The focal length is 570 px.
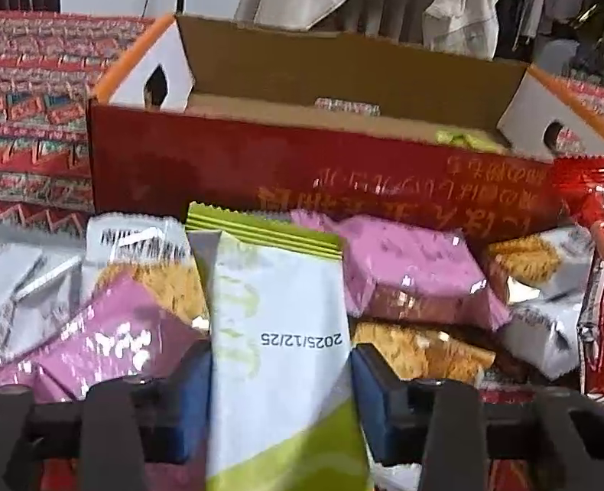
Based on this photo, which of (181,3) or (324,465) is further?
(181,3)

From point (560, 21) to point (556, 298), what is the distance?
3.651 metres

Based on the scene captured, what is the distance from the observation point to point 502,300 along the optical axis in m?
0.250

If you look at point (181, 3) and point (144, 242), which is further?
point (181, 3)

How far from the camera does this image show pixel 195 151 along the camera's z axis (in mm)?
273

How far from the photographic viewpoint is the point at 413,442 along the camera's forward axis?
0.102m

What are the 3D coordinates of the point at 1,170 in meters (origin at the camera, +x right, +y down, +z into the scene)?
(-0.192, -0.046, 0.329)

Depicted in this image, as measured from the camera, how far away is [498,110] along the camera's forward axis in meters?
0.499

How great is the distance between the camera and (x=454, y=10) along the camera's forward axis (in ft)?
3.812

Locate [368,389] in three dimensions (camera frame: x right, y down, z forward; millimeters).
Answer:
(15, 33, 126)

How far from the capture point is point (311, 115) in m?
0.476

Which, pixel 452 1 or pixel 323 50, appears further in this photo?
pixel 452 1

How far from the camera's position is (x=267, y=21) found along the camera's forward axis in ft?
3.832

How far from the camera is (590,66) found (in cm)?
350.7

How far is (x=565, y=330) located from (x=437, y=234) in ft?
0.270

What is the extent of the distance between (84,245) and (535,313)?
19.5 centimetres

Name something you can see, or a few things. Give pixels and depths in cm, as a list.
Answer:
- open red cardboard box (322,164): 27.8 cm

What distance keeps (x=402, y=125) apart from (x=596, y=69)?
3.785m
